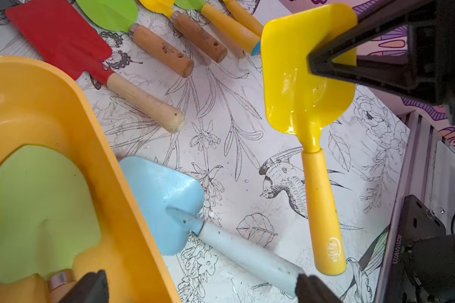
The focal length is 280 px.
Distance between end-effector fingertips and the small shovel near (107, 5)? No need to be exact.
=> 0.33 m.
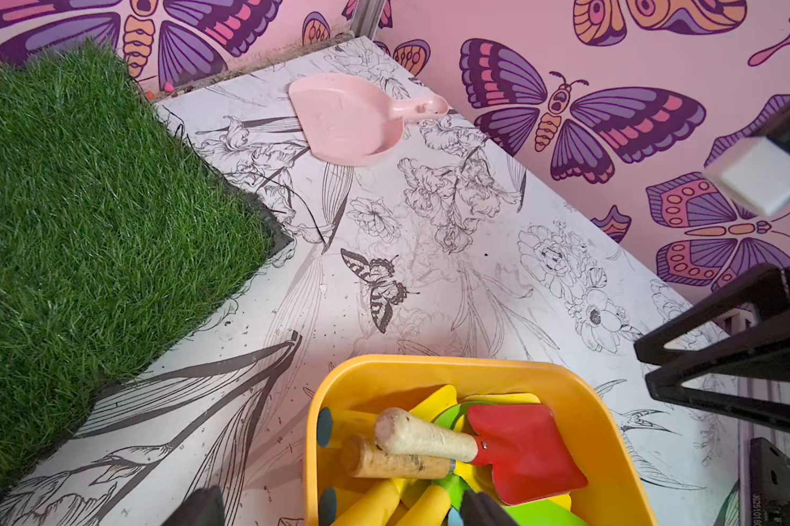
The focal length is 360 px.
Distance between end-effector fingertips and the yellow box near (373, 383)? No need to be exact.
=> 0.13 m.
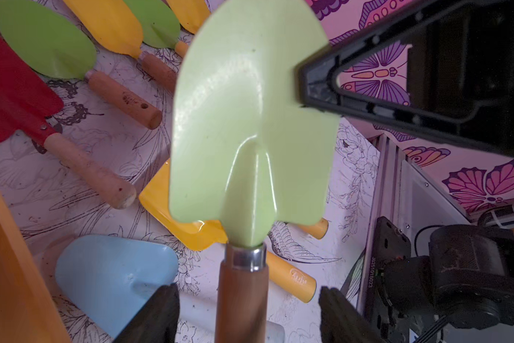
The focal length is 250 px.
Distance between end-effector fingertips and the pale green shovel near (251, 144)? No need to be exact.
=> 0.06 m.
